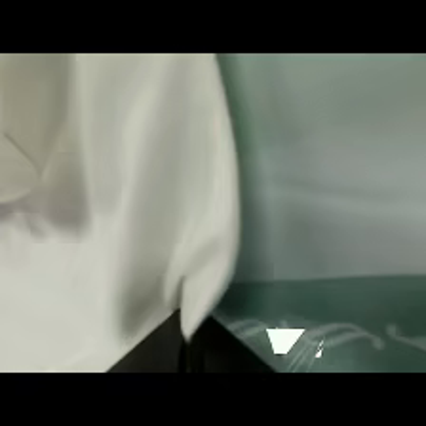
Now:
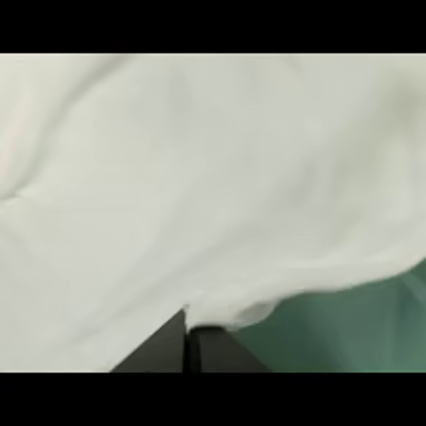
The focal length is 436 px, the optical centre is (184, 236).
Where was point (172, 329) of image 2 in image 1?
on the gripper
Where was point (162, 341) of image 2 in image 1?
on the gripper
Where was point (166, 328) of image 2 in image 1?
on the gripper
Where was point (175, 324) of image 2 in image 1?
on the gripper
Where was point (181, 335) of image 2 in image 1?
on the gripper
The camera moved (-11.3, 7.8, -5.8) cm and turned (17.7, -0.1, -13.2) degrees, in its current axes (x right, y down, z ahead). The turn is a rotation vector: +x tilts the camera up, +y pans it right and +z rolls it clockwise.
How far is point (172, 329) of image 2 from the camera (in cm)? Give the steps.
Same point in image 1: it moves with the camera, so can't triangulate
Depth: about 16.6 cm
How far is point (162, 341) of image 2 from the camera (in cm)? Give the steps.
Same point in image 1: it moves with the camera, so can't triangulate
Depth: about 15.5 cm
